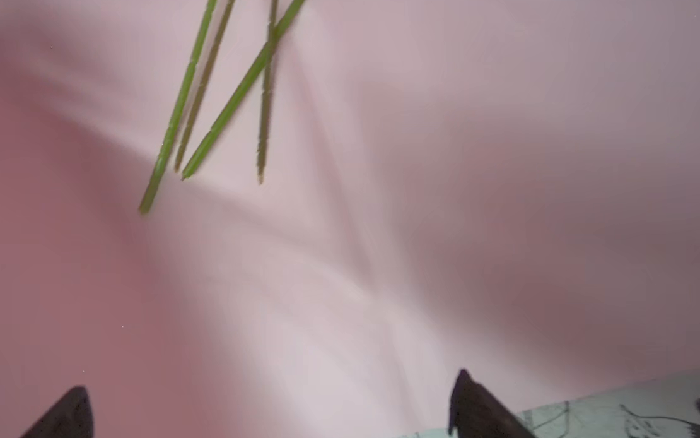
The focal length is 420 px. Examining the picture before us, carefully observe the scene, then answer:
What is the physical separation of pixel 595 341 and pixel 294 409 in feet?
0.453

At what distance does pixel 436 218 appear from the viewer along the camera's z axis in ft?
0.718

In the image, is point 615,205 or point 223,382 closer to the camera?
point 615,205

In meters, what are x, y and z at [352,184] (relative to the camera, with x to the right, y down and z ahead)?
(0.000, -0.018, 0.225)

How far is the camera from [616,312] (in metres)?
0.208

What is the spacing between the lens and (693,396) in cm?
20.3

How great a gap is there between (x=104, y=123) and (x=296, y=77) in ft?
0.434

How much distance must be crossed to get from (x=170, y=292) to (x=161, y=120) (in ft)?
0.320

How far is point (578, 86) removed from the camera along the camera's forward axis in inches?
8.35

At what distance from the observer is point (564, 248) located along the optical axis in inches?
8.31

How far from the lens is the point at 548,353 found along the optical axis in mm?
211

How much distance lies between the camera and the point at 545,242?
0.212 metres

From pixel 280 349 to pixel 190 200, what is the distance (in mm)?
93

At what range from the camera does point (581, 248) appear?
0.210 meters

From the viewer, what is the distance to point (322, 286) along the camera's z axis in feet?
0.740

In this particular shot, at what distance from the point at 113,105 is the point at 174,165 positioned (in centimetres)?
6.2

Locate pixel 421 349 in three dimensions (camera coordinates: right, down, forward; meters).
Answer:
(0.031, 0.056, 0.218)

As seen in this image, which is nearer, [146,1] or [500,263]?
[500,263]

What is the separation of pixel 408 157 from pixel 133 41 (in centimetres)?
18.9

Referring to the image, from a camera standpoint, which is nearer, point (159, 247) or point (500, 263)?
point (500, 263)

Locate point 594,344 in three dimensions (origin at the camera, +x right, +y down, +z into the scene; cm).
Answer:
(9.9, 4.8, 20.8)
